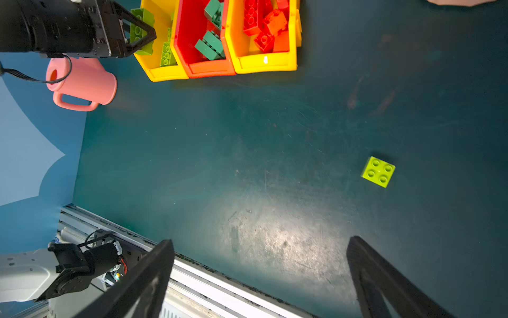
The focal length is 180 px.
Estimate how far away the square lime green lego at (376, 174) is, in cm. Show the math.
Real size ≈ 3.2 cm
Edges: (373, 182), (383, 161)
Size in the image = √((383 − 373)² + (182 − 161)²) = 23 px
Depth = focal length × real size ÷ size in the image = 180 × 3.2 ÷ 23 = 25.0 cm
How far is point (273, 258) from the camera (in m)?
0.323
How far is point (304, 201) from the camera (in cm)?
31.2
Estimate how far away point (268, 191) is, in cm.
33.7
